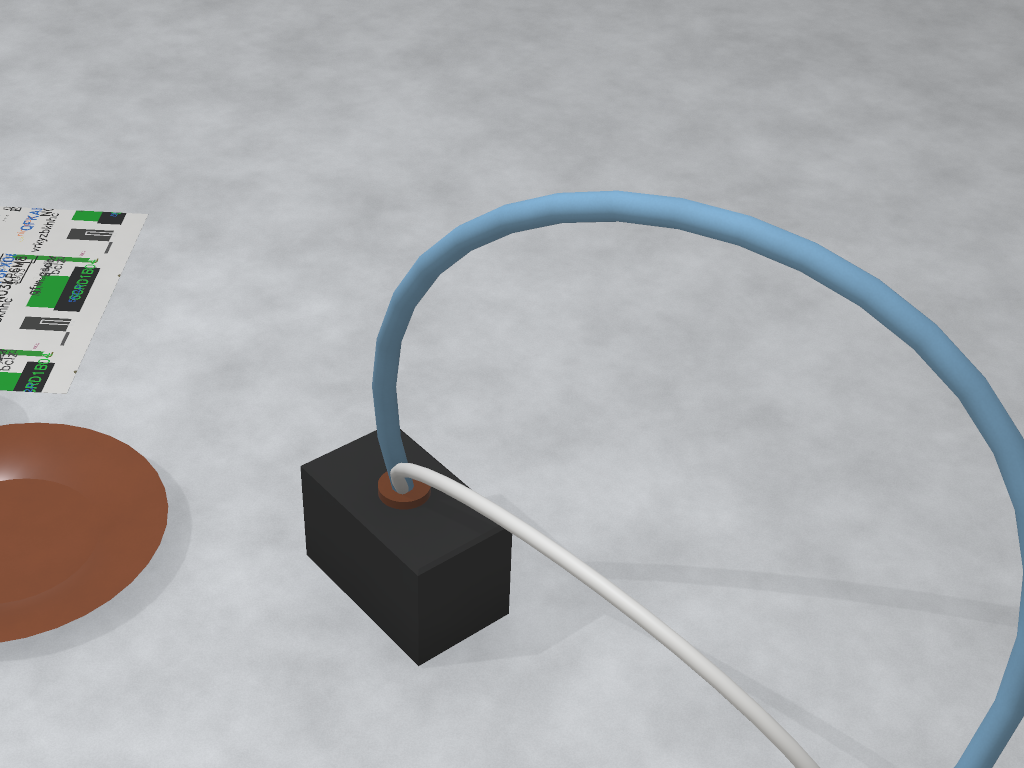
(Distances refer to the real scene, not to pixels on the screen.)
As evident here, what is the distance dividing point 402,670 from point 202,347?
30.3 centimetres

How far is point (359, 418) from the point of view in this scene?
923mm

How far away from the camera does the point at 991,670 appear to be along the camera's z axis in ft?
2.553

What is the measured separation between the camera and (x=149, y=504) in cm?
83.8

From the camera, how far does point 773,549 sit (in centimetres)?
84.4

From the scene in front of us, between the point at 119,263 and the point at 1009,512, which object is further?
the point at 119,263

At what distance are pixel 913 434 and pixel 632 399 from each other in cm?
17.1

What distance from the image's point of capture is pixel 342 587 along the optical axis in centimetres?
80.4

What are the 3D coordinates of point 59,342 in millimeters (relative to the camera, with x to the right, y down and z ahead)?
(-288, -26, 973)

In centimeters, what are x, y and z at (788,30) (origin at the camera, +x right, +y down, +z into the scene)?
(25.0, -31.9, 137.9)

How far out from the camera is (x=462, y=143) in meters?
1.196

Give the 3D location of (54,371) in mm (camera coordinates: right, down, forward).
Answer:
(-284, -8, 949)

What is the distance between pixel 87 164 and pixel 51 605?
18.64 inches

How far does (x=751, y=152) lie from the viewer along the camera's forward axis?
3.932 ft

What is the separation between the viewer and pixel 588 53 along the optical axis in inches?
52.33

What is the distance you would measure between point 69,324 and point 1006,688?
66.0 cm

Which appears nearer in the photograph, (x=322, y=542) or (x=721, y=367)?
(x=322, y=542)

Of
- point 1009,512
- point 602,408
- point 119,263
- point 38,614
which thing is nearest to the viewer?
point 38,614

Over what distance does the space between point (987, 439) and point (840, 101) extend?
2.670ft

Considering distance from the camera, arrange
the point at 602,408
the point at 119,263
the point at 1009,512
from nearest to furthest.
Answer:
the point at 1009,512, the point at 602,408, the point at 119,263

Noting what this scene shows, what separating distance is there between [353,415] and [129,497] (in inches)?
5.80

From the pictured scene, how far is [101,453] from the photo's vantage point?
871 mm
